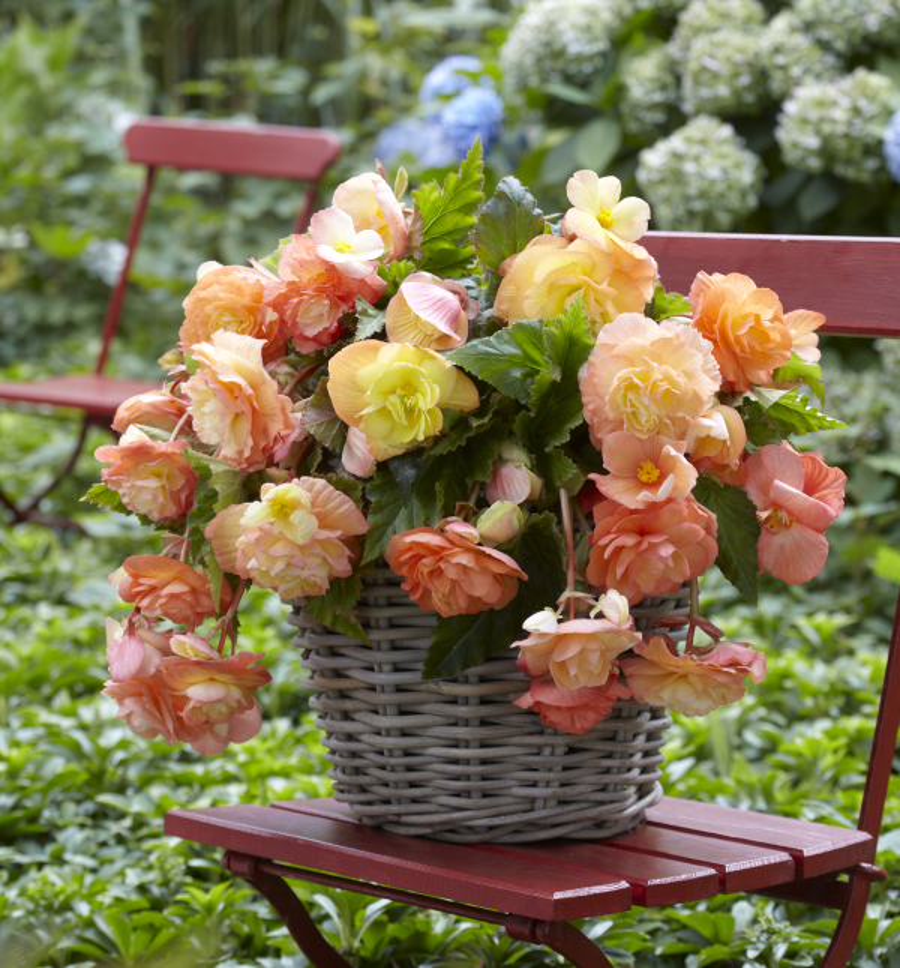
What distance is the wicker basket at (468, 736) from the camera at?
1092 millimetres
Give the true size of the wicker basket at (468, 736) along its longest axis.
226 millimetres
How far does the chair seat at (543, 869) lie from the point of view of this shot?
1062 millimetres
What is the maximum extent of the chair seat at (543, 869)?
437 millimetres
